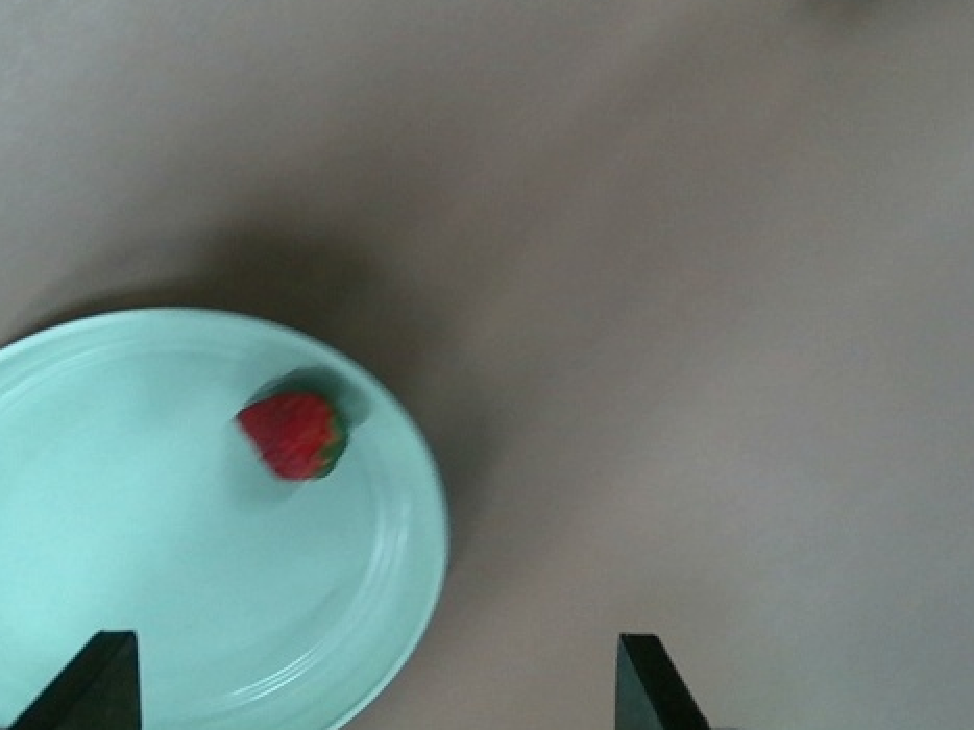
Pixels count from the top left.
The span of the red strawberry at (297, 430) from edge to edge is 2.9 cm.
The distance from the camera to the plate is 28.4 cm.
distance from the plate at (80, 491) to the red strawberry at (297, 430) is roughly 8.3 cm
